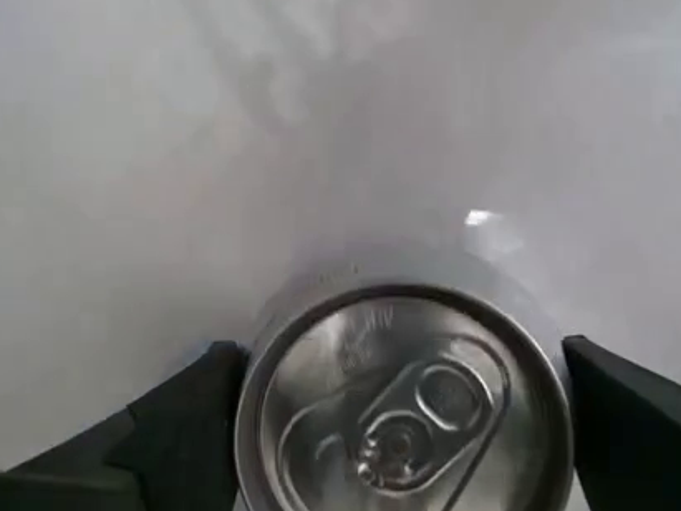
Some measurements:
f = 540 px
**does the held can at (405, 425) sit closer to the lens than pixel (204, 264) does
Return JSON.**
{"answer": true}

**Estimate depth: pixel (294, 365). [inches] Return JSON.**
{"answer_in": 3.7}

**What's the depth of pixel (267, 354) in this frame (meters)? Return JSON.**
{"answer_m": 0.093}

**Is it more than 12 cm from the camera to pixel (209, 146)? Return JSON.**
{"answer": true}

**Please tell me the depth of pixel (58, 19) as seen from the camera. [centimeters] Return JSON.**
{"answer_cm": 19.0}

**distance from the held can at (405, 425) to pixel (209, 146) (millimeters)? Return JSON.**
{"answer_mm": 139}

